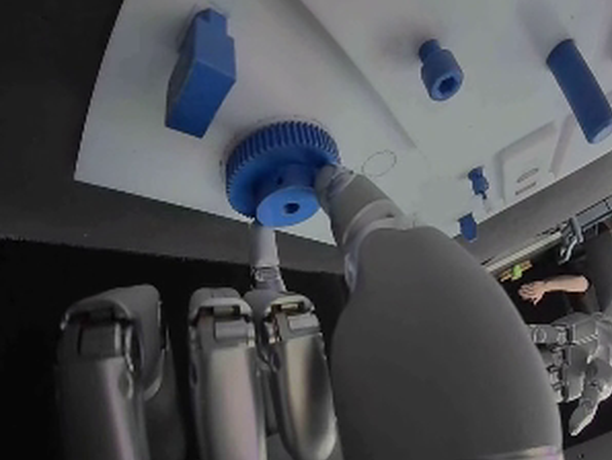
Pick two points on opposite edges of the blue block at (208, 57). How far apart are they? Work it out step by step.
Actual size ≈ 3.1 cm
Endpoints: (186, 134), (221, 14)
Size in pixels = sqrt((221 - 186)^2 + (134 - 14)^2) = 125 px
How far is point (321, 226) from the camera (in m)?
0.213
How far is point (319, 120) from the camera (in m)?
0.118
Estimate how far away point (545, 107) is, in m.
0.146
